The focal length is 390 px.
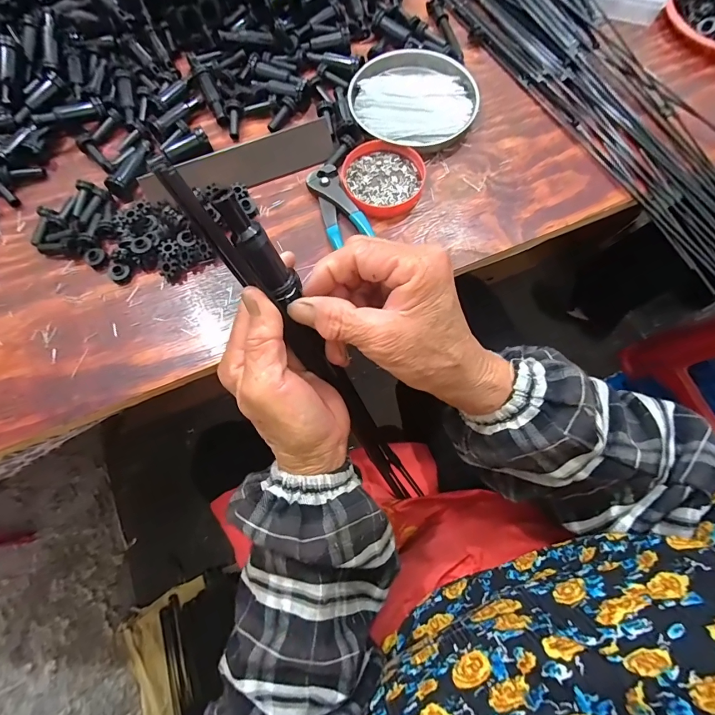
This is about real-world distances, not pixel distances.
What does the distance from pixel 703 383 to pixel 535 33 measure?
1078 millimetres

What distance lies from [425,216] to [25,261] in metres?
0.392

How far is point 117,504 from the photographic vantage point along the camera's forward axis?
1.066 meters

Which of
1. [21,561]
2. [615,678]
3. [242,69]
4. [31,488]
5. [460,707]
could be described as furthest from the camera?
[31,488]

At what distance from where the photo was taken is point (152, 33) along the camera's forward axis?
455 millimetres

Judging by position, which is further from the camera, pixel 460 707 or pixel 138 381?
pixel 138 381

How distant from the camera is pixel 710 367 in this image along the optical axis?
1.072 m

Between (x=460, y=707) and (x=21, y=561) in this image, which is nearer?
(x=460, y=707)

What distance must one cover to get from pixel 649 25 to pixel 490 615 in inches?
25.43

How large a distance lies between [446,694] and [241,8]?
666 mm

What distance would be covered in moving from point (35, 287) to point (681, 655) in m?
0.527

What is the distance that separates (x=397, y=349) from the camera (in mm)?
218

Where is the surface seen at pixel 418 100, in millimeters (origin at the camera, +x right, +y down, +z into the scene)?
(66, -278, 426)

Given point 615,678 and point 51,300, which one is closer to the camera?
point 615,678

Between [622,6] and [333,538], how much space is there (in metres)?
0.663

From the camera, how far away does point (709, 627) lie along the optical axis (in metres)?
0.178

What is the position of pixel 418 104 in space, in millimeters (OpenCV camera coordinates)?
(65, -272, 424)

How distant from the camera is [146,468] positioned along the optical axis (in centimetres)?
115.0

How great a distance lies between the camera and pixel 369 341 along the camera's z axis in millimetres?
218

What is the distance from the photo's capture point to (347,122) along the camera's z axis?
1.294ft

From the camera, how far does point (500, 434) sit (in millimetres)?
251

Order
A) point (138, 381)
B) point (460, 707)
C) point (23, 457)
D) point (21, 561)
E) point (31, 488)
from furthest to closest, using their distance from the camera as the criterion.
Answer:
1. point (31, 488)
2. point (21, 561)
3. point (23, 457)
4. point (138, 381)
5. point (460, 707)

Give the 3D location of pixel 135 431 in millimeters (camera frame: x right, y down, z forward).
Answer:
(-637, 211, 1132)
